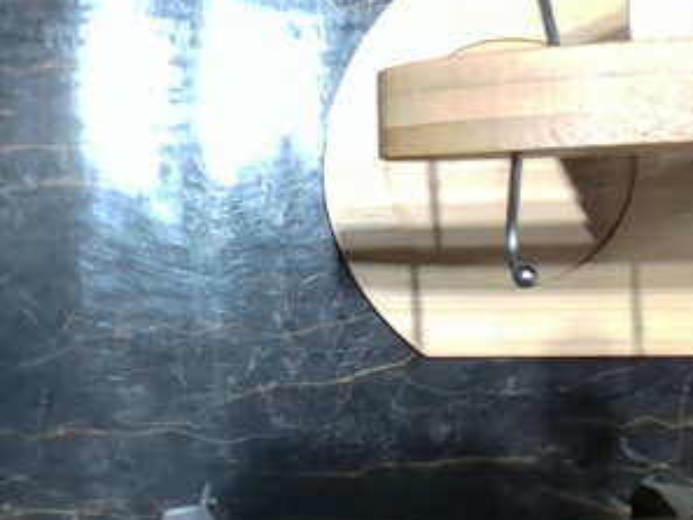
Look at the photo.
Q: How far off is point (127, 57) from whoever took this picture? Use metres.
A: 0.415 m
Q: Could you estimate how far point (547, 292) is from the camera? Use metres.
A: 0.425 m
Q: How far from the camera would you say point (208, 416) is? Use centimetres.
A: 42.0 cm
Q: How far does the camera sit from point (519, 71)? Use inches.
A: 8.4 in
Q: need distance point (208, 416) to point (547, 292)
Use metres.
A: 0.142 m
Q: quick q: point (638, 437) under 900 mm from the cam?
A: yes
